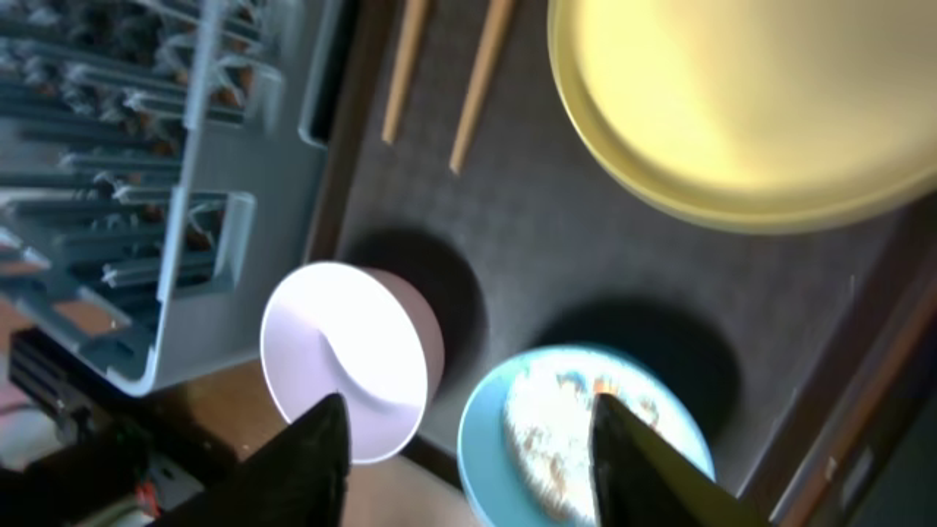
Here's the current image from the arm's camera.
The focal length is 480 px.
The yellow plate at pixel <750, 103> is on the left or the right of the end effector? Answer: Right.
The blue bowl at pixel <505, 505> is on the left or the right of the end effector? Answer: Right.
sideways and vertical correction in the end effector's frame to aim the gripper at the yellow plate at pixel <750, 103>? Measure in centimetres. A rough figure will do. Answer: 13 cm right, 5 cm up.
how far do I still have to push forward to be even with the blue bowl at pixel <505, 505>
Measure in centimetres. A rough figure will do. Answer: ~11 cm.
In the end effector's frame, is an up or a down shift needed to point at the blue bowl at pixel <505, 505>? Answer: Down.
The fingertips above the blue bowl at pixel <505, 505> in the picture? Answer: Yes.
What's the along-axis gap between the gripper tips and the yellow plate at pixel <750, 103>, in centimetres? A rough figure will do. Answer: ~15 cm.
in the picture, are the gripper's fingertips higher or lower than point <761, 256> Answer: Lower.
